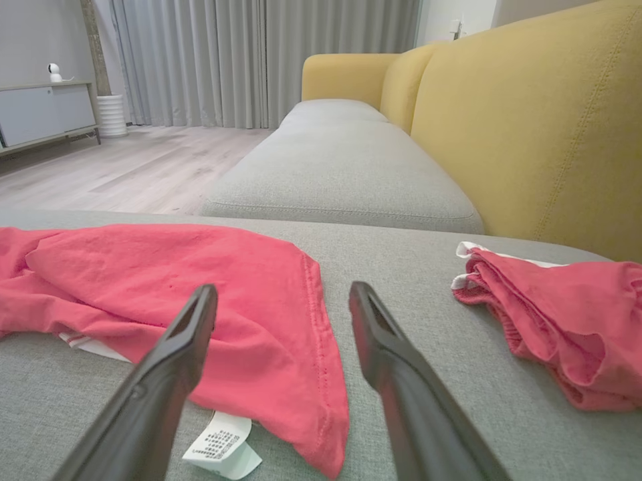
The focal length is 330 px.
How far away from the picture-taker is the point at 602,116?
49.6 centimetres

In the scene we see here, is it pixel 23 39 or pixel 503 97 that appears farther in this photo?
pixel 23 39

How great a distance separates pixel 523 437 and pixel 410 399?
6.75 inches

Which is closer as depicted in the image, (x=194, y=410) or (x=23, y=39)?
(x=194, y=410)

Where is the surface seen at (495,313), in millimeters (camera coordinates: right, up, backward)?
(137, -59, -274)

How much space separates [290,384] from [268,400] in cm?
1.5

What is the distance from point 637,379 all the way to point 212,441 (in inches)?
8.96

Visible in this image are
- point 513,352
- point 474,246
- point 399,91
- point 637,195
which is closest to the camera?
point 513,352

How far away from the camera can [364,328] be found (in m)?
0.090

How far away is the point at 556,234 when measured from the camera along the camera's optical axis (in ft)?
1.875

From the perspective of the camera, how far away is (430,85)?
1322mm

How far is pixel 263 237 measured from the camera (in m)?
0.299

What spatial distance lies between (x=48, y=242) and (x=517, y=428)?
36.2 cm

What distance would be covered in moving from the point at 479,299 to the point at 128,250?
0.943 ft

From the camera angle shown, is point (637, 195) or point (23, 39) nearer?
point (637, 195)

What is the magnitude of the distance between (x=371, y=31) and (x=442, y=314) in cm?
364.2

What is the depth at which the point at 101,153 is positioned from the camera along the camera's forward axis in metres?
2.402

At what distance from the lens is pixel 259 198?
24.76 inches

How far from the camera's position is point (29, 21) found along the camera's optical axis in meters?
2.280

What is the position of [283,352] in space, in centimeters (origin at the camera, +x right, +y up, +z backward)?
(-2.3, -6.8, -19.3)

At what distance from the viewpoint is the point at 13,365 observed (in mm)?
188

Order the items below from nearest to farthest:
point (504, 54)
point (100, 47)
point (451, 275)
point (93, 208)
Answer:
point (451, 275) → point (504, 54) → point (93, 208) → point (100, 47)

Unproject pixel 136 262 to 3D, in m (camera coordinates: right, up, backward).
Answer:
(-0.150, -0.018, -0.251)
